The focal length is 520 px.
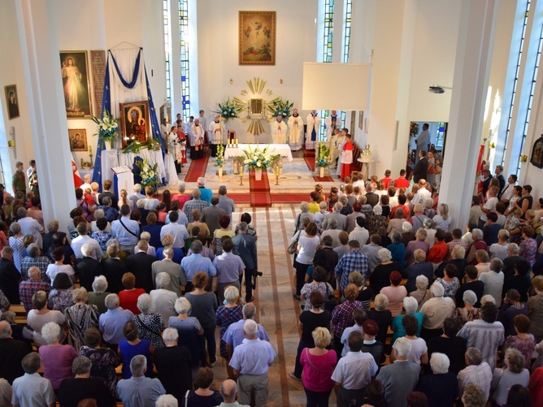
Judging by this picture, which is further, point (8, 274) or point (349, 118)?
point (349, 118)

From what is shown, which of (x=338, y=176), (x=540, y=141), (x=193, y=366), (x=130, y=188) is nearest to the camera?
(x=193, y=366)

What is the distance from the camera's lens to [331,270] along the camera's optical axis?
295 inches

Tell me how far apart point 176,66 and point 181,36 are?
66.2 inches

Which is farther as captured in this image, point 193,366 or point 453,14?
point 453,14

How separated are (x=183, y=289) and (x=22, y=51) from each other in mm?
4658

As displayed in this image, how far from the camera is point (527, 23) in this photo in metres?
12.3

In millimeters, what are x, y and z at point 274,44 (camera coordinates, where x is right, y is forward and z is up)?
(115, 21313, 6531)

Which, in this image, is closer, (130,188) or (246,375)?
(246,375)

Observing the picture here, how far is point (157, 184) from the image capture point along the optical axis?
1507 centimetres

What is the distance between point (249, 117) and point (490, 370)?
58.3 ft

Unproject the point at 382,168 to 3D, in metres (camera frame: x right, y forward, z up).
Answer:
(3.36, 15.78, 1.06)

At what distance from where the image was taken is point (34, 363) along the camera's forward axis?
4.59 meters

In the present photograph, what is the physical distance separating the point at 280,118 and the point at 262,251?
33.8 feet

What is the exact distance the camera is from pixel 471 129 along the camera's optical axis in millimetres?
8724

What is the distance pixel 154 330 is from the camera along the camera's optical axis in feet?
18.0

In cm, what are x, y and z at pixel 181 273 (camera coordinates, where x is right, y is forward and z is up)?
(-116, 672, -90)

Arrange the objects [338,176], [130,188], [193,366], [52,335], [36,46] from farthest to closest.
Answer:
[338,176]
[130,188]
[36,46]
[193,366]
[52,335]

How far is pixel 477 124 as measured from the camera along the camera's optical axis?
28.5ft

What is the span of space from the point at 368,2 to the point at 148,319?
13.7 m

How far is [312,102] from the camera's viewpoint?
53.3 feet

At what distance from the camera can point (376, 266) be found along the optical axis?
681 cm

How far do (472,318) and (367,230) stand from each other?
2.84 meters
